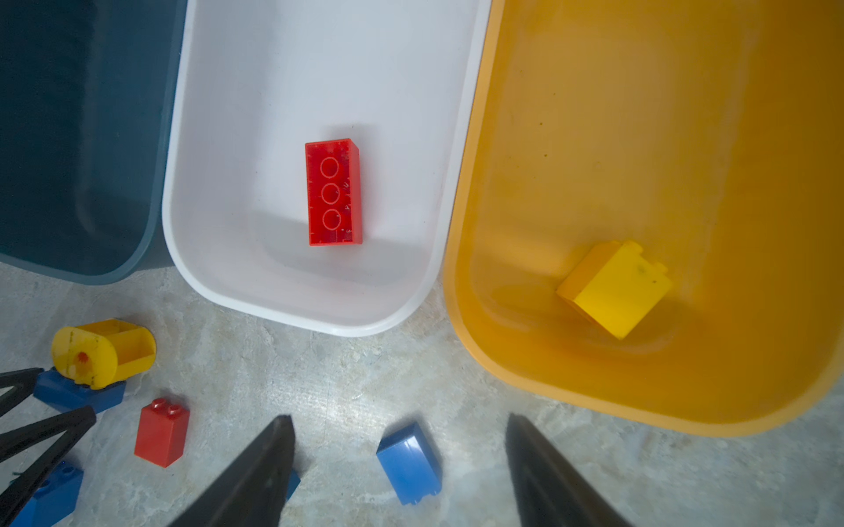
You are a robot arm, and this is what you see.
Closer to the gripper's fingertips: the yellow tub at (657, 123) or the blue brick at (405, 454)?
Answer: blue brick
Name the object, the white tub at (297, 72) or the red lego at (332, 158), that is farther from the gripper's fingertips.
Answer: white tub
